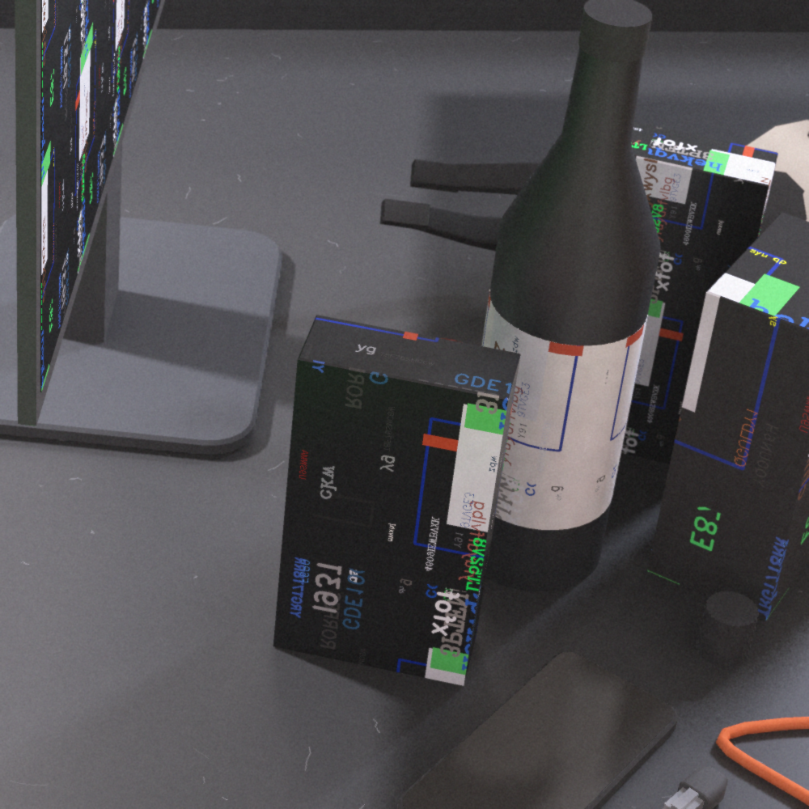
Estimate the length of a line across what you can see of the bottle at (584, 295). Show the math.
Actual span: about 7.4 cm
Endpoints: (491, 282), (649, 305)
Span in pixels = sqrt((649 - 491)^2 + (305 - 282)^2) = 160 px
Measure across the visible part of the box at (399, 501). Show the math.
Actual span: about 9.5 cm
Endpoints: (287, 484), (494, 516)
Span in pixels = sqrt((494 - 287)^2 + (516 - 484)^2) = 209 px
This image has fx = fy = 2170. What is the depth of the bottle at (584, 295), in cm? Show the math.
Distance = focal length * actual span / span in pixels = 2170 * 7.4 / 160 = 100.4 cm
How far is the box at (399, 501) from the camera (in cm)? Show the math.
Distance = focal length * actual span / span in pixels = 2170 * 9.5 / 209 = 98.6 cm
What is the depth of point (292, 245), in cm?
133.7
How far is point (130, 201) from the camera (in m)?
1.36
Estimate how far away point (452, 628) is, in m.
1.01
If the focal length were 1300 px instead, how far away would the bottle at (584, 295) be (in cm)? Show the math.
Distance = focal length * actual span / span in pixels = 1300 * 7.4 / 160 = 60.1 cm
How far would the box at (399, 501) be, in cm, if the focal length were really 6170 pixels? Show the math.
Distance = focal length * actual span / span in pixels = 6170 * 9.5 / 209 = 280.5 cm
